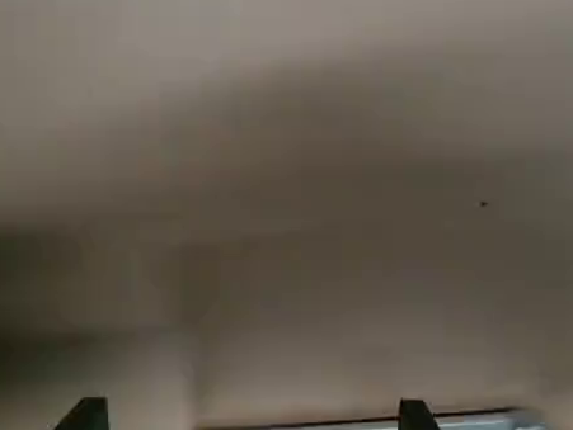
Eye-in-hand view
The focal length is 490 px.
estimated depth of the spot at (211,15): 0.252 m.
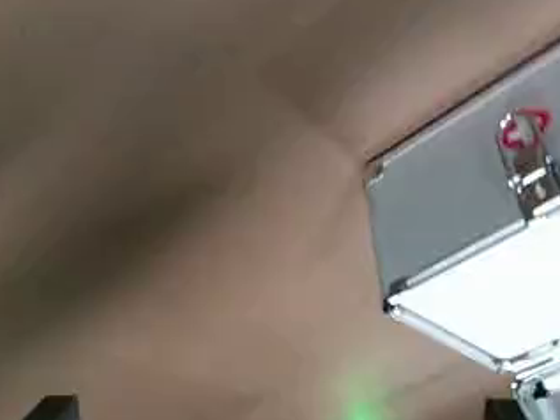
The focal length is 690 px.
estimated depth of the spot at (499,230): 0.382 m.
